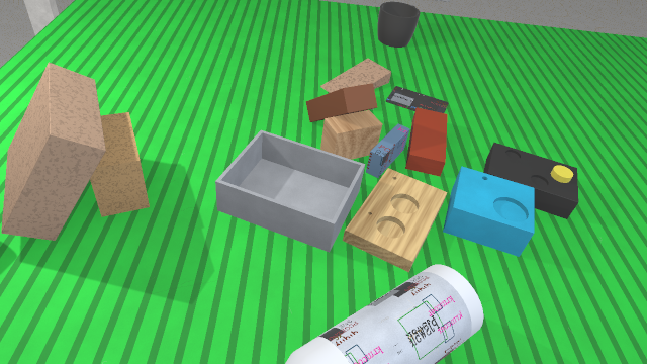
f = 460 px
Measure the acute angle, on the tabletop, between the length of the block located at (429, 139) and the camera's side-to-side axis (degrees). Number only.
77
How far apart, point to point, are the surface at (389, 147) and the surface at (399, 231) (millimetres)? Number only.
113
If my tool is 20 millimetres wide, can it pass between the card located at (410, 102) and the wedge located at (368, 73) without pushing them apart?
No.
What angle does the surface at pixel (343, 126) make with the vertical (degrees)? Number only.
89
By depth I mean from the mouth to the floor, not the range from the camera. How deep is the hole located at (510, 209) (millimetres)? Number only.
5
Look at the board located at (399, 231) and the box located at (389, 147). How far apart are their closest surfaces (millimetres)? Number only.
7
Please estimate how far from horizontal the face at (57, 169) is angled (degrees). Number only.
90
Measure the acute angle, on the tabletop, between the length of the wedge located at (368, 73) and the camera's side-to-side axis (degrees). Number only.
43
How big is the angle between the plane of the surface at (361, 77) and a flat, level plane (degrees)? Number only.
11
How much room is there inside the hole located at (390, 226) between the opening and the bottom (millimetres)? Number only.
7
